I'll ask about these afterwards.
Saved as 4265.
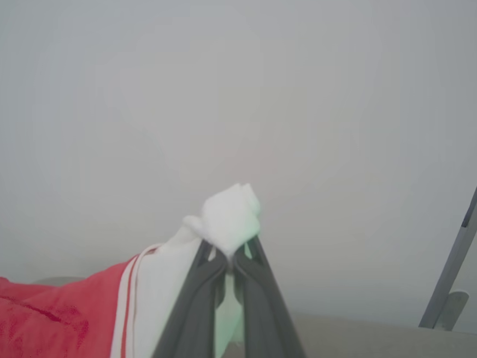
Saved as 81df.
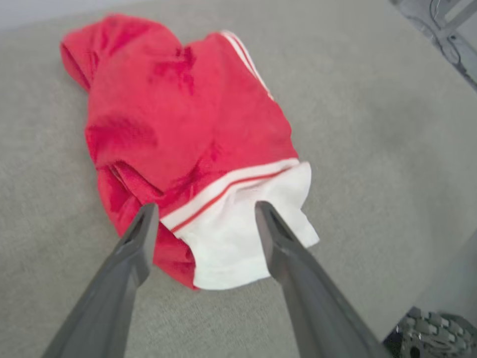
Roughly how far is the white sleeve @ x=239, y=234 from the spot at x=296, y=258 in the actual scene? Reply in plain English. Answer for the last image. The white sleeve @ x=239, y=234 and the spot at x=296, y=258 sit about 12.7 cm from each other.
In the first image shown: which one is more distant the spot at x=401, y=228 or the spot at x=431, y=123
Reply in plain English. Of the spot at x=401, y=228 and the spot at x=431, y=123, the one with the larger depth is the spot at x=401, y=228.
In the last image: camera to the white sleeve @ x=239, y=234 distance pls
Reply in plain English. From where the picture was taken, the white sleeve @ x=239, y=234 is about 20.0 cm away.
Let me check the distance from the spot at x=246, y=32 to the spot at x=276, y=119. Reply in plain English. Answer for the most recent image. A string stretched from the spot at x=246, y=32 to the spot at x=276, y=119 would measure 17.3 cm.
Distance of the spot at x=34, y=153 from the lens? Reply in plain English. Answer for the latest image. The range from the camera to the spot at x=34, y=153 is 19.9 cm.
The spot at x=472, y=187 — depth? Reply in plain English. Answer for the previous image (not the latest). The range from the camera to the spot at x=472, y=187 is 47.8 cm.
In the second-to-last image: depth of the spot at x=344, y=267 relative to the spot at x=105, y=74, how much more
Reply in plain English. With the spot at x=105, y=74 set to zero depth, the spot at x=344, y=267 sits at 11.8 cm.
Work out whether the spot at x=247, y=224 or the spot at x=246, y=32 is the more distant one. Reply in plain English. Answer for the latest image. From the camera's viewpoint, the farther of the spot at x=247, y=224 and the spot at x=246, y=32 is the spot at x=246, y=32.
